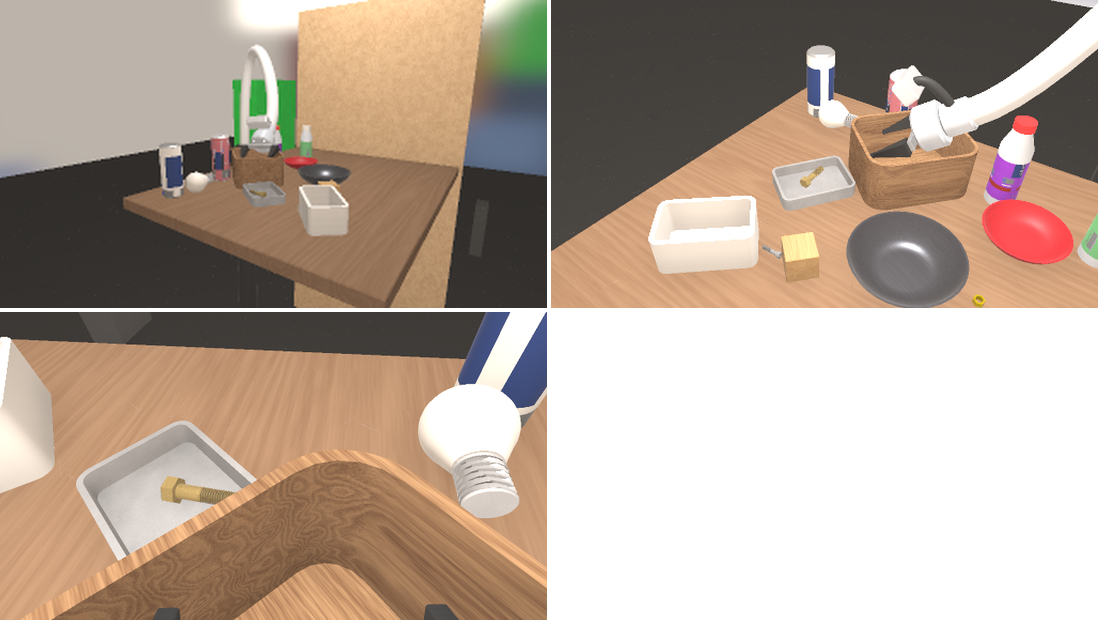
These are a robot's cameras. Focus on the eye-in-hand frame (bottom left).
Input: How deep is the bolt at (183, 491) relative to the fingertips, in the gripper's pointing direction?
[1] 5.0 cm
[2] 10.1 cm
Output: 2
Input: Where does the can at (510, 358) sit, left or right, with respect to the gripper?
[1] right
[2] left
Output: 1
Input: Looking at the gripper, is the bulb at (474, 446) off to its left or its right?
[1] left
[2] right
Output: 2
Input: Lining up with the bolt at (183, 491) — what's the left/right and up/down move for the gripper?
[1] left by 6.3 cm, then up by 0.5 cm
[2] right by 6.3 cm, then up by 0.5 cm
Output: 1
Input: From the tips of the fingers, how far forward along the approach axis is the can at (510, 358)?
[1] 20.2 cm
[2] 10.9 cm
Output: 2
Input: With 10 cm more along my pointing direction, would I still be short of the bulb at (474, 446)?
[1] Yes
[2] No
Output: 2
